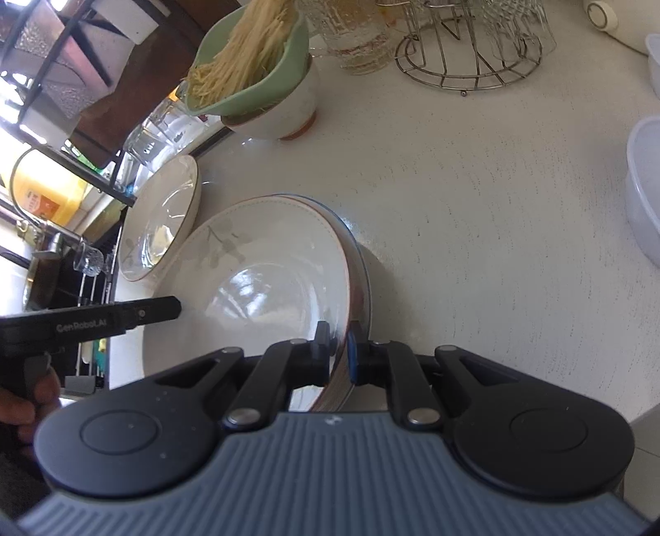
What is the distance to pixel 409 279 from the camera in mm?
204

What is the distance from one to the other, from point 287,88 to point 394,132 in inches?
4.11

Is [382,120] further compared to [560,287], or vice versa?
[382,120]

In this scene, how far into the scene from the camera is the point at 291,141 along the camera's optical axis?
1.054 ft

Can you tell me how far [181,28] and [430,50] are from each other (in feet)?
1.002

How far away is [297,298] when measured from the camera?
18.8 cm

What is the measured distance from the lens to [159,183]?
1.288 ft

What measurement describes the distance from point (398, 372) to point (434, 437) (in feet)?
0.090

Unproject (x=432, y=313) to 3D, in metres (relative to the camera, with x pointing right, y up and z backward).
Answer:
(0.064, -0.040, -0.188)

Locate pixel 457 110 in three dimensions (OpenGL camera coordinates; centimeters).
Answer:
(11.1, 12.8, -23.7)

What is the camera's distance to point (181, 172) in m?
0.381

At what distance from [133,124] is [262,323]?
0.444m

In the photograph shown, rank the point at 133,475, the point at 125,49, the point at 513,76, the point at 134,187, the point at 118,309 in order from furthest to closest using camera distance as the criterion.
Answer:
the point at 134,187 > the point at 125,49 > the point at 513,76 > the point at 118,309 > the point at 133,475

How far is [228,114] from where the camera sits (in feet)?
0.848

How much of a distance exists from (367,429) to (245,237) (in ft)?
0.581

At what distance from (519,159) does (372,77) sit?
0.645 feet

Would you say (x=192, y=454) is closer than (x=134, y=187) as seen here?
Yes

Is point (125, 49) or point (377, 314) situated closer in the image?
point (377, 314)

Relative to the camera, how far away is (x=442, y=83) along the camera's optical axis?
256 mm

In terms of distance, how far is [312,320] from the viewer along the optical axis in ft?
0.585

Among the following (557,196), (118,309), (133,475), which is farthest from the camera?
(557,196)

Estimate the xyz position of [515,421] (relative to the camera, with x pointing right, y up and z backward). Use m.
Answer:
(0.037, -0.035, -0.047)

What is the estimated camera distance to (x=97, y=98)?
287 millimetres
